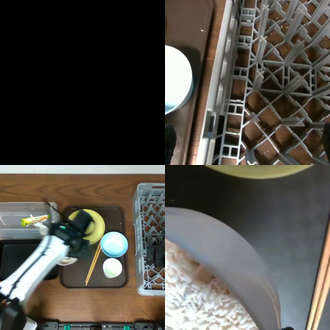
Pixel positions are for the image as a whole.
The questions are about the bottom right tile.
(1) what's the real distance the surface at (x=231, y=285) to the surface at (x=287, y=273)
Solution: 6.1 inches
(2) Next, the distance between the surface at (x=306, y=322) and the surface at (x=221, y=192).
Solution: 6.2 inches
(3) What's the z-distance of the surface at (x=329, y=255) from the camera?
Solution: 8.4 inches
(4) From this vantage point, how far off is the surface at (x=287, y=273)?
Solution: 8.6 inches
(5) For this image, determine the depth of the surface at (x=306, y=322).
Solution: 9.1 inches
